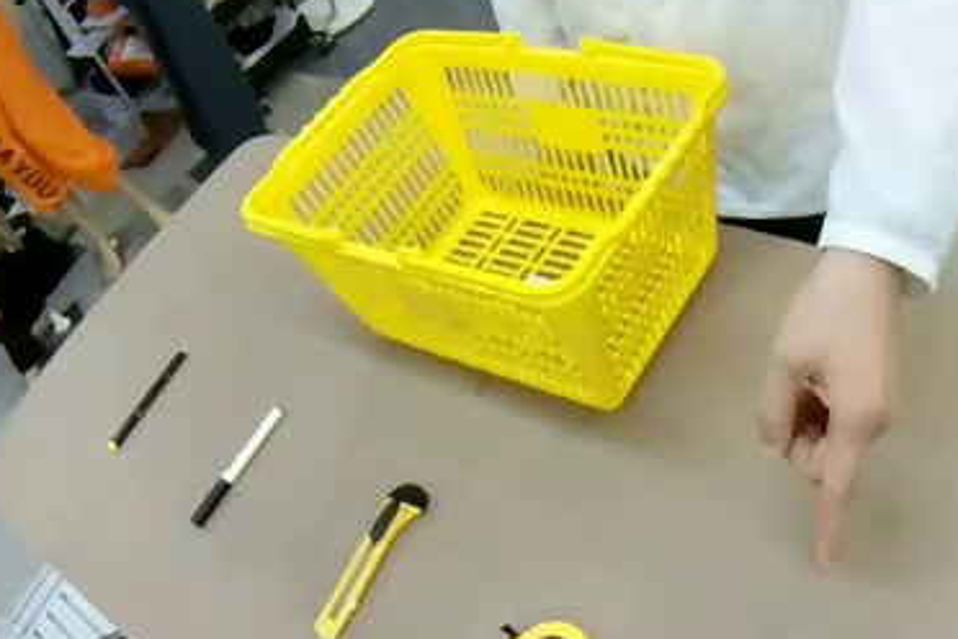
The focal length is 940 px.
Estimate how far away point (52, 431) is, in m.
0.961
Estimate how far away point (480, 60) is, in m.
0.791
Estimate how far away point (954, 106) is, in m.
0.512
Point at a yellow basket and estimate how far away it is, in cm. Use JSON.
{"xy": [498, 197], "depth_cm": 92.1}
